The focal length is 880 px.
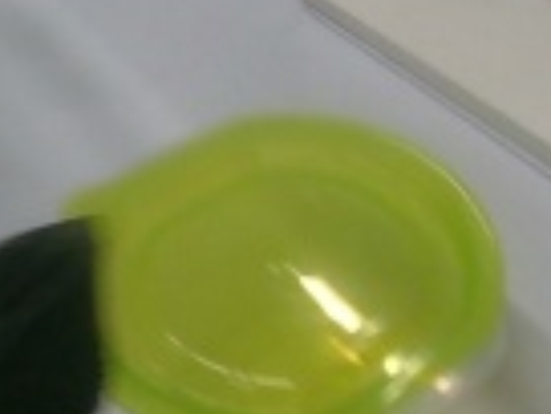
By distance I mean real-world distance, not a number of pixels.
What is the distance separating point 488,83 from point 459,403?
0.136 metres

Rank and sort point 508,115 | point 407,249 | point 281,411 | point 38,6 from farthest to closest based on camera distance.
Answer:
point 38,6 → point 508,115 → point 407,249 → point 281,411

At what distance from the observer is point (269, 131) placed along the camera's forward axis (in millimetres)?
249

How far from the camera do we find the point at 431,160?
0.230 meters

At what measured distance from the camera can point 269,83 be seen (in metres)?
0.369

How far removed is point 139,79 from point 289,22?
7.3 cm

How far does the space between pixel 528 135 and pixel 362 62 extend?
0.089 meters

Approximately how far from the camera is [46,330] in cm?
7.6

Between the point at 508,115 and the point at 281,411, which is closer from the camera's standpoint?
the point at 281,411

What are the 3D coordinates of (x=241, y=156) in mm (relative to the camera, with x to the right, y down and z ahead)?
(-9, -14, 245)

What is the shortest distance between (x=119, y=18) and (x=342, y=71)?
114 millimetres

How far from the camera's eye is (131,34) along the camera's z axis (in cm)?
40.5

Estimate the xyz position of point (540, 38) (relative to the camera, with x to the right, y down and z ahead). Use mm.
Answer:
(107, -68, 351)

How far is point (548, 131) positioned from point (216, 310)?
0.158m

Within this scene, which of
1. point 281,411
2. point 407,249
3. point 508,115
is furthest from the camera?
point 508,115

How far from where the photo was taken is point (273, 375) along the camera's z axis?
7.70 inches

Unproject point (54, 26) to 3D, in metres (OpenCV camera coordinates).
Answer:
(-0.101, -0.083, 0.416)

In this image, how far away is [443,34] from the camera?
0.359m

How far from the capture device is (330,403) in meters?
0.185

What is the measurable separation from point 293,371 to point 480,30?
211 millimetres

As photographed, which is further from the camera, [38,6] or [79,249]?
[38,6]

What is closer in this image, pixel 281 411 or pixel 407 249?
pixel 281 411

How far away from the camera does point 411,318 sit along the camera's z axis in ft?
0.660
